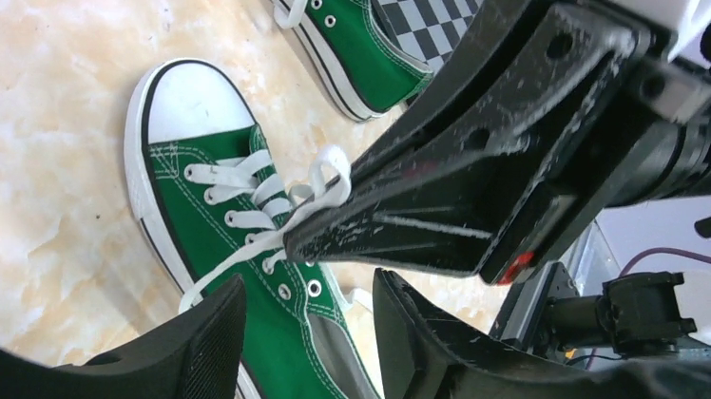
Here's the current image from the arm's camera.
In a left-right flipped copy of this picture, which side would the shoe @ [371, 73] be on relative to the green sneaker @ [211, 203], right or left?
left
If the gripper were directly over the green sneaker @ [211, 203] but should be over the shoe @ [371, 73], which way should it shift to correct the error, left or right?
right
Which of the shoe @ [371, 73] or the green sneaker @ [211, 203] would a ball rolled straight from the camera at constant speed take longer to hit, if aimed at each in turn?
the shoe
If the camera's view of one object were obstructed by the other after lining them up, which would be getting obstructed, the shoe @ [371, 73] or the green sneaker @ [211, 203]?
the shoe
